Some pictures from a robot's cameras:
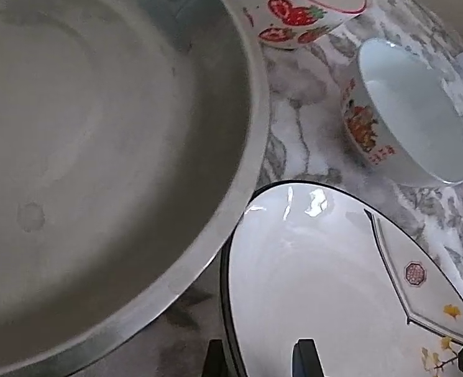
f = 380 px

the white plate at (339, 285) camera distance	7 in.
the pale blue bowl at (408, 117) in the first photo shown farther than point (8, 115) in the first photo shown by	5 in.
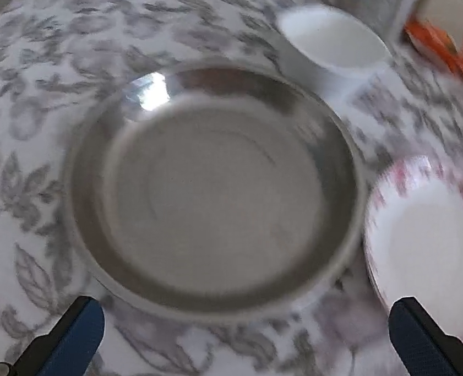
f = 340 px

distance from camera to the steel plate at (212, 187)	11 in.
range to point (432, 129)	13 in.
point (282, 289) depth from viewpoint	9 in.
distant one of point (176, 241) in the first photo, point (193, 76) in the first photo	Point (193, 76) in the first photo.
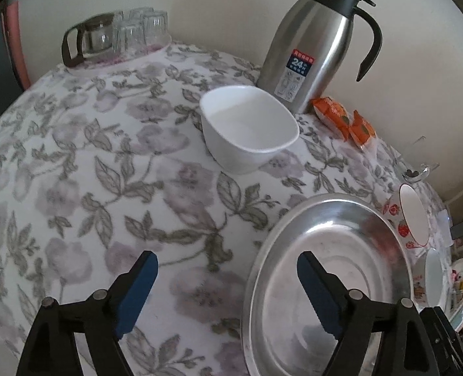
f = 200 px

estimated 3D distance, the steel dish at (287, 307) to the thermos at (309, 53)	13 in.
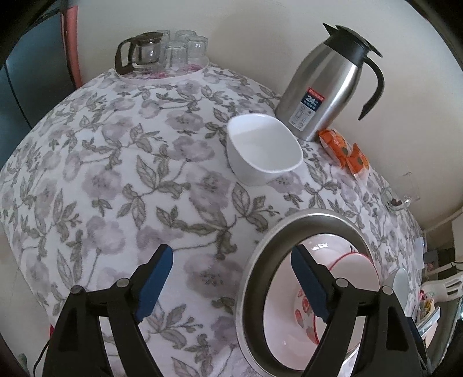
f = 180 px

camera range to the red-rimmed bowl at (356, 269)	6 in.
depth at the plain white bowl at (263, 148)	12 in.
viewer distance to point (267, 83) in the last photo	17 in.
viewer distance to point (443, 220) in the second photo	11 in.
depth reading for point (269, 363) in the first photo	5 in.
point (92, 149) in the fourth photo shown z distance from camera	9 in.
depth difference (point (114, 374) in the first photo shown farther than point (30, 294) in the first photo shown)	1 in.
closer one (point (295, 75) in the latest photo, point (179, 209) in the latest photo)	Point (179, 209) in the latest photo.
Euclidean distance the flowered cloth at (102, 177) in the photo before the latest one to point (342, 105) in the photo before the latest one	21 in.
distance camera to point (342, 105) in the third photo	17 in.
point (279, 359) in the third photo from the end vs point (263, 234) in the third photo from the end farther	Point (263, 234) in the third photo from the end.
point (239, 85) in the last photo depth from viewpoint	16 in.
